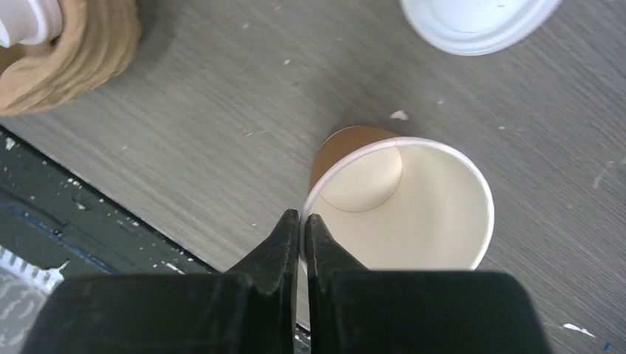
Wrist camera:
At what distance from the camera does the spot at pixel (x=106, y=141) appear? 24.3 centimetres
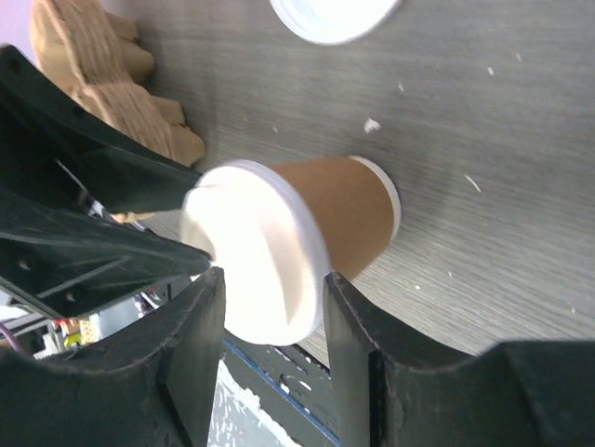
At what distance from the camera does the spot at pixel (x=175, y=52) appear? 35.8 centimetres
